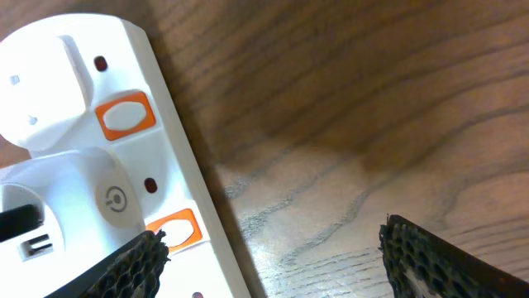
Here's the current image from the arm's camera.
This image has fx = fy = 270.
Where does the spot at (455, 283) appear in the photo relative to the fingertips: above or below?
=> below
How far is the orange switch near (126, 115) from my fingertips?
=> approximately 7.8 centimeters
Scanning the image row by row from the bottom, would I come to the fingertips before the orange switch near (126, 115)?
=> yes
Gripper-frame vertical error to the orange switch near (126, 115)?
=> up 3.6 centimeters
